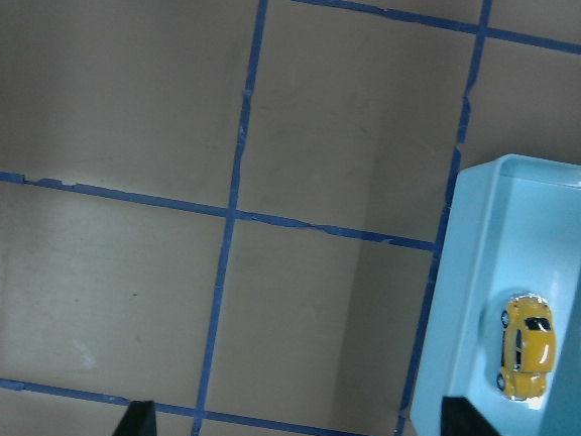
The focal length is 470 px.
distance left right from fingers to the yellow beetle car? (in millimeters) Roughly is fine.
right by 276

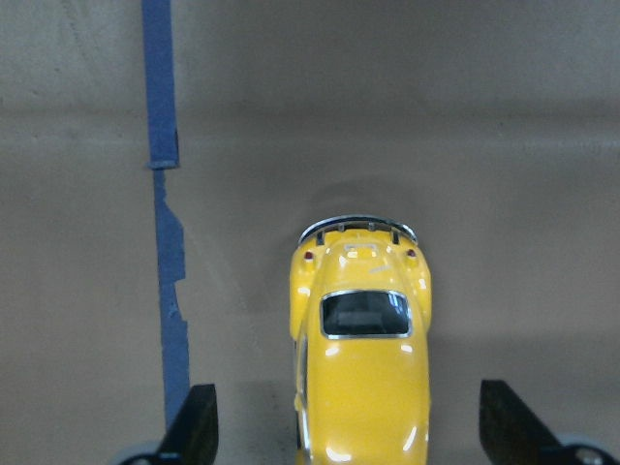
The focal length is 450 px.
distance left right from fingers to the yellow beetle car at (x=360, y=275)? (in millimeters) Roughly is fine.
right by 4

